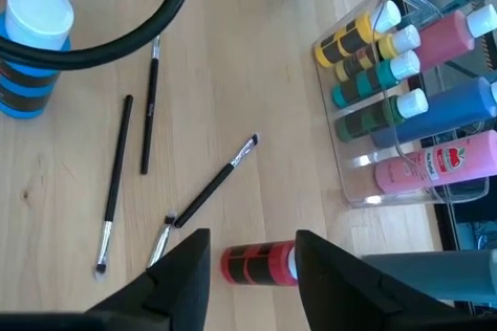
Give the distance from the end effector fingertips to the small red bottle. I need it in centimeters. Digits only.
15.7

